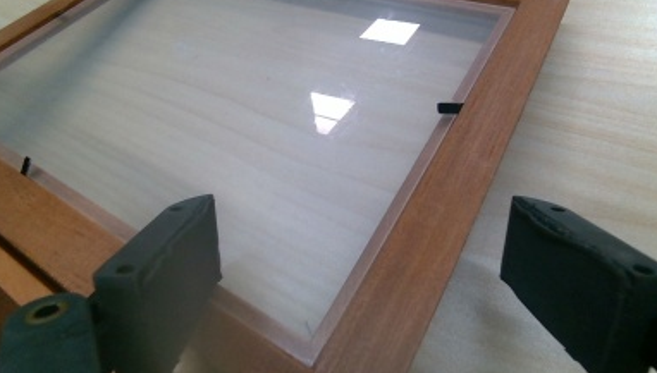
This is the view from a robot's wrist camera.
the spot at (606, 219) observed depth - 0.128 m
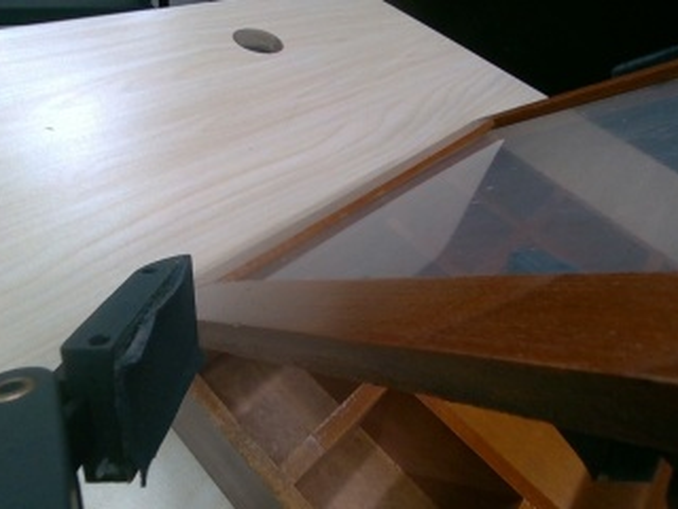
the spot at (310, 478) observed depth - 0.190 m
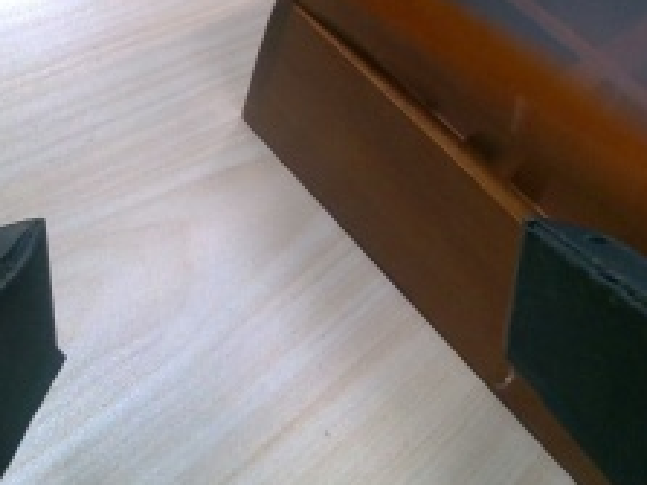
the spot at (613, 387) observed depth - 0.081 m
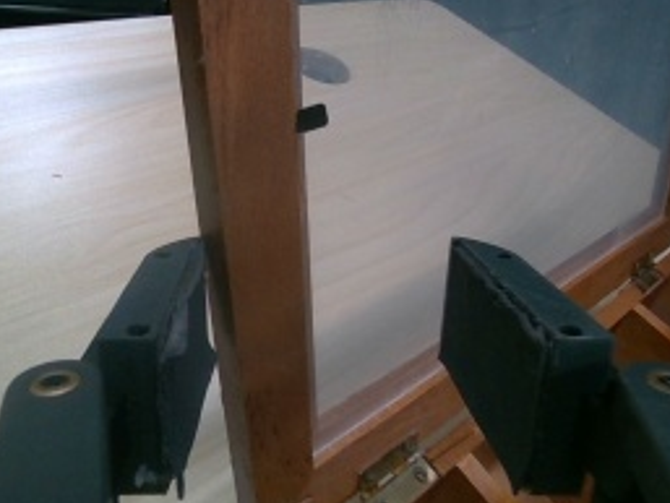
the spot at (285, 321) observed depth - 0.099 m
